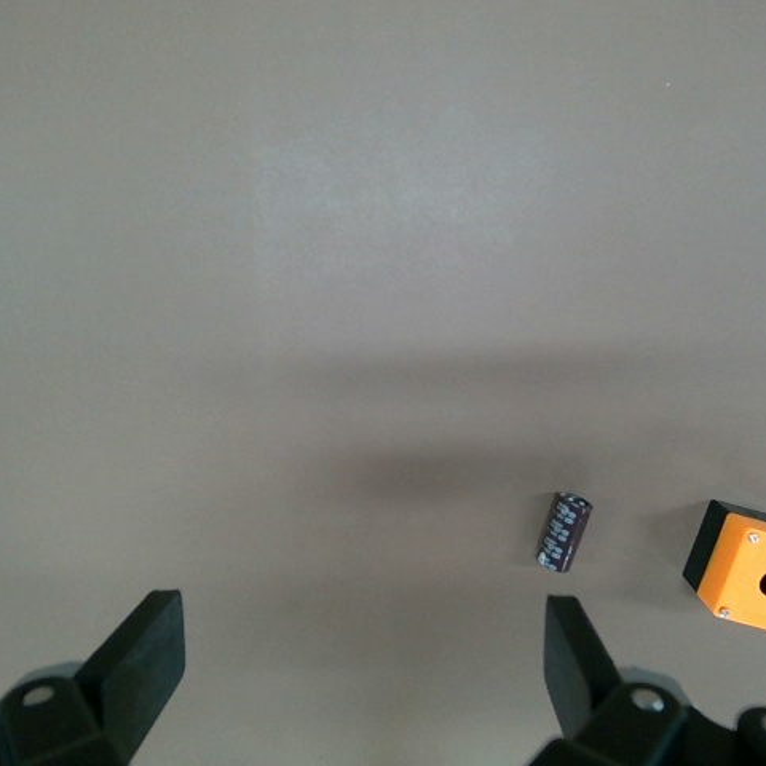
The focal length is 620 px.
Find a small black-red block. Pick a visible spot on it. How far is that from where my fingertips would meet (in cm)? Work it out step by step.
Where the fingertips would meet: pixel (370, 610), depth ≈ 16.4 cm
Small black-red block: pixel (565, 532), depth ≈ 51.8 cm
Ahead = object depth − fingertip depth = 51.8 − 16.4 = 35.4 cm
Right of the fingertips ≈ 14.1 cm
Down from the fingertips ≈ 6.3 cm
Total distance = √(ahead² + right² + down²) = √(35.4² + 14.1² + 6.3²) = 38.6 cm
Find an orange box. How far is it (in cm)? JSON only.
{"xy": [760, 572], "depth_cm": 48.2}
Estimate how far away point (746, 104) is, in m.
0.473
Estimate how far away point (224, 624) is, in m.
0.570
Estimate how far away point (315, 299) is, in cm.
50.9
